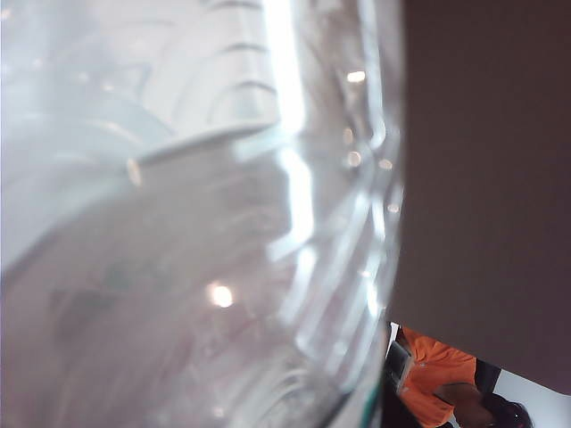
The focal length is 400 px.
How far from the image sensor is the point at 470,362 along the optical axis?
164.2 centimetres

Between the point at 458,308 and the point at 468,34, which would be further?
the point at 458,308

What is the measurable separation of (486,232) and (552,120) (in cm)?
13.5

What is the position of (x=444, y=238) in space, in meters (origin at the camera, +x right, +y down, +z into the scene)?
(0.186, 0.031, 0.492)

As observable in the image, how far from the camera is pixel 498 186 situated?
1.440 feet

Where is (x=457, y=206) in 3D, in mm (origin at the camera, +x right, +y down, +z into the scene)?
(192, -7, 470)

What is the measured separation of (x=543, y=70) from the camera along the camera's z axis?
381mm

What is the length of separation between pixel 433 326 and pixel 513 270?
0.136 meters

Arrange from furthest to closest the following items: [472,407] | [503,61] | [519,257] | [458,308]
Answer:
[472,407], [458,308], [519,257], [503,61]

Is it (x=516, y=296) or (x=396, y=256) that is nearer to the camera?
(x=516, y=296)

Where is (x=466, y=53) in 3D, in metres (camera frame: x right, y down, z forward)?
(0.178, -0.161, 0.413)

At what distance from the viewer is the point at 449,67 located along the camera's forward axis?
425mm

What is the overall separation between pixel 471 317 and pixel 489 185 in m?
0.176

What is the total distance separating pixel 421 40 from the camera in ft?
1.416

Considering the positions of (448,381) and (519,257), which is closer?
(519,257)

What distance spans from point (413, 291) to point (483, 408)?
1.342 metres

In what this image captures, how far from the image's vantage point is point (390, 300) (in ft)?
1.858

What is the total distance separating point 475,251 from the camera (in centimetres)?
47.7

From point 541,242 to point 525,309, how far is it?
8.8 centimetres

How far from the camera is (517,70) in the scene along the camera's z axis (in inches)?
15.46

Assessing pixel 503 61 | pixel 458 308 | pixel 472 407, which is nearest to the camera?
pixel 503 61

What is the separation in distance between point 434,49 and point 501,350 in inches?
14.48

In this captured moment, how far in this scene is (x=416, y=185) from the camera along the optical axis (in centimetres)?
48.9
